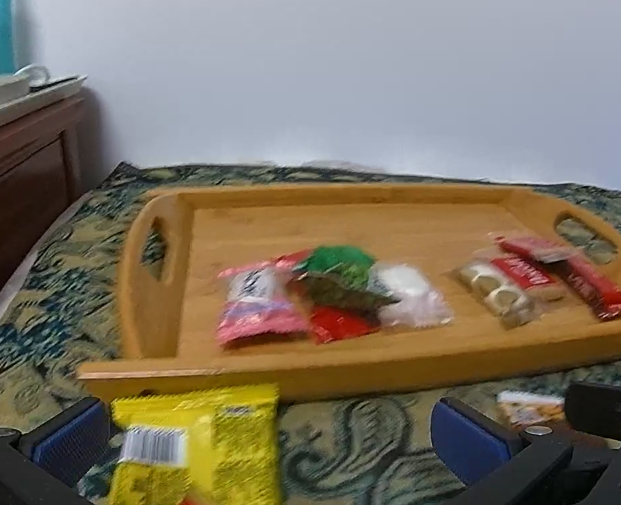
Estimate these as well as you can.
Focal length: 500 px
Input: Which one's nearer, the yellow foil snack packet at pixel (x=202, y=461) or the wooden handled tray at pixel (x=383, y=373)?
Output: the yellow foil snack packet
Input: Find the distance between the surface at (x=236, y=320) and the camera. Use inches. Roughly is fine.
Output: approx. 10 in
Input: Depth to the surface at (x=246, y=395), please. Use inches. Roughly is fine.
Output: approx. 8 in
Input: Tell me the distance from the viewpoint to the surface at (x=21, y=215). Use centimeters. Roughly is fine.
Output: approx. 42 cm
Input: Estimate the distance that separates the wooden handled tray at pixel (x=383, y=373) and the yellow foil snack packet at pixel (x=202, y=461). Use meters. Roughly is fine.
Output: approx. 0.09 m
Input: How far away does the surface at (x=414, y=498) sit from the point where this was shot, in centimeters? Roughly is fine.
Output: approx. 18 cm
